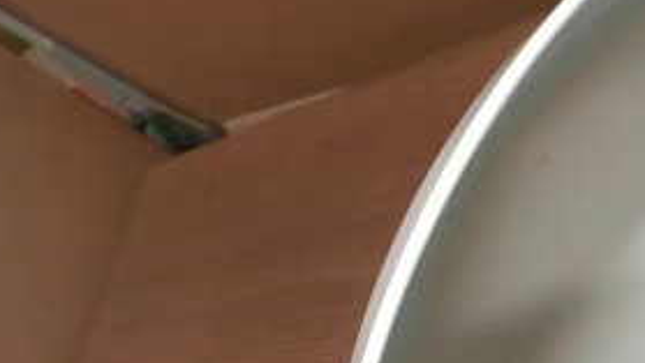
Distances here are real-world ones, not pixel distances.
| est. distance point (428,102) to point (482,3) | 3 in |
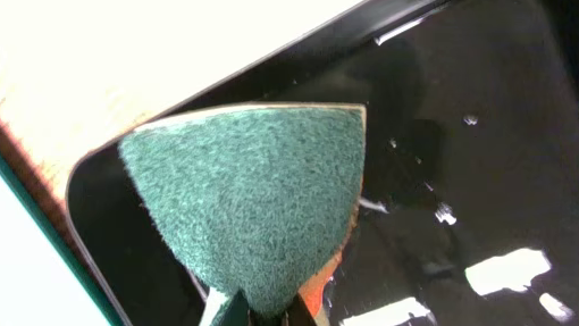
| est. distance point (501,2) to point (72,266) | 9 in |
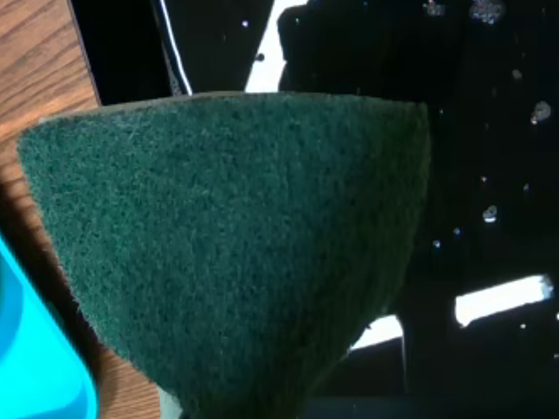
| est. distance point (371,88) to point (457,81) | 1 in |
